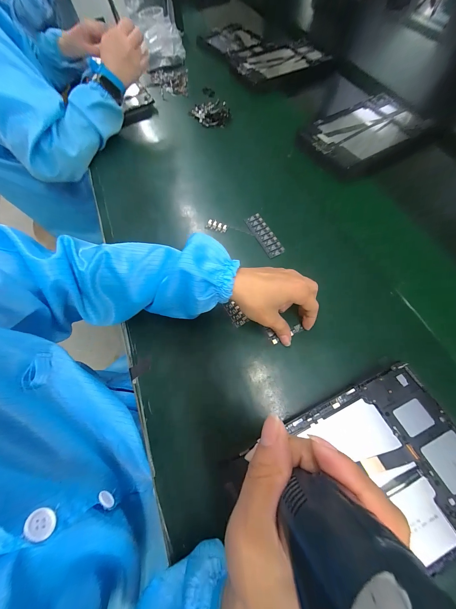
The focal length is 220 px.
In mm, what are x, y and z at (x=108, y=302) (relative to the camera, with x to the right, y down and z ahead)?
(-148, -3, 278)

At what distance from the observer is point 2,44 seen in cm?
36.2

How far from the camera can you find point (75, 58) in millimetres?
569

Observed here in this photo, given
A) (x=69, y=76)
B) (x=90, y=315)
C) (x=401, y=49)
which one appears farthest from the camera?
(x=401, y=49)

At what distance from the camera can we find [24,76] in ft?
1.27

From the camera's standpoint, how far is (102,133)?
0.47 meters

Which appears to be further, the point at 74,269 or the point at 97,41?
the point at 97,41

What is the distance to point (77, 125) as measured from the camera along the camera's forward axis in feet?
1.45

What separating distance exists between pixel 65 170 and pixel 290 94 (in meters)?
0.60

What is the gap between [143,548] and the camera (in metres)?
0.29

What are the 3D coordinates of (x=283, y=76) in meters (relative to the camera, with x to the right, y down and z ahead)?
(0.139, -0.567, 0.561)

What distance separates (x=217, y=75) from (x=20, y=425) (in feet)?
3.04

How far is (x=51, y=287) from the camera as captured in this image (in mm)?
228

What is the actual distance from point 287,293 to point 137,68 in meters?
0.61

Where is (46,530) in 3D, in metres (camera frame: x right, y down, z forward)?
(-0.128, 0.160, 0.159)

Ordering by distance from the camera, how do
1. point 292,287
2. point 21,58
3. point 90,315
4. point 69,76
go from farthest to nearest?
1. point 69,76
2. point 21,58
3. point 90,315
4. point 292,287

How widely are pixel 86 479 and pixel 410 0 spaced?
4.828 ft

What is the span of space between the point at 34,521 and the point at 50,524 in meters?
0.01

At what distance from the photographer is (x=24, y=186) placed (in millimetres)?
529

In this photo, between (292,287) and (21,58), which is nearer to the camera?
(292,287)

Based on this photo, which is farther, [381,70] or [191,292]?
[381,70]

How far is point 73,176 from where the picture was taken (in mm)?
475

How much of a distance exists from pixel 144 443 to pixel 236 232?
0.33m
